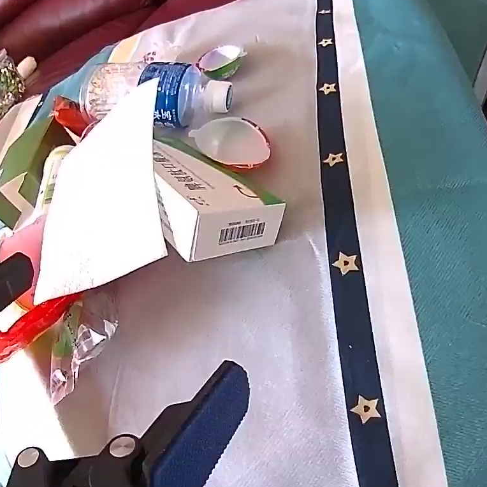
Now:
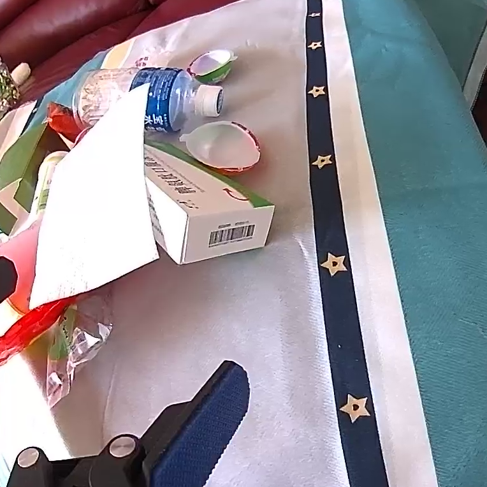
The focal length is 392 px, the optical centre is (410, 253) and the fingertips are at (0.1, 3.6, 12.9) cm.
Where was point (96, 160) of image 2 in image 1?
[104, 154]
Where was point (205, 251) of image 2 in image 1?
[215, 248]
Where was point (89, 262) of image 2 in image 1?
[95, 258]
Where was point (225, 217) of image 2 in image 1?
[235, 214]
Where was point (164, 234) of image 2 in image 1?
[173, 230]
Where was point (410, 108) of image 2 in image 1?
[422, 107]
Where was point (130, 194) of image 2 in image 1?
[139, 189]
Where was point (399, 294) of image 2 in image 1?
[411, 294]
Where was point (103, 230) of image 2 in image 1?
[110, 226]
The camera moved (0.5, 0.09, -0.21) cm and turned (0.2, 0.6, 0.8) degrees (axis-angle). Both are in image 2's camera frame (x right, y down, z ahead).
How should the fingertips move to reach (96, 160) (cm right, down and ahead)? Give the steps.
In image 1: (104, 154)
Lens distortion: too large to triangulate
Estimated depth: about 20.6 cm
Right of the camera: about -22.3 cm
Down from the camera: about -6.6 cm
From the fingertips = (right, down, depth) - fingertips = (-22.3, -6.6, 20.6) - (0.1, 3.6, 12.9) = (-22.4, -10.2, 7.7) cm
Between the fingers? no
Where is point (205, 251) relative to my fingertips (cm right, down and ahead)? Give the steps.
In image 1: (215, 248)
Lens distortion: too large to triangulate
Estimated depth: about 19.9 cm
Right of the camera: about -11.5 cm
Down from the camera: about -0.1 cm
From the fingertips = (right, down, depth) - fingertips = (-11.5, -0.1, 19.9) - (0.1, 3.6, 12.9) = (-11.6, -3.7, 7.0) cm
Between the fingers? no
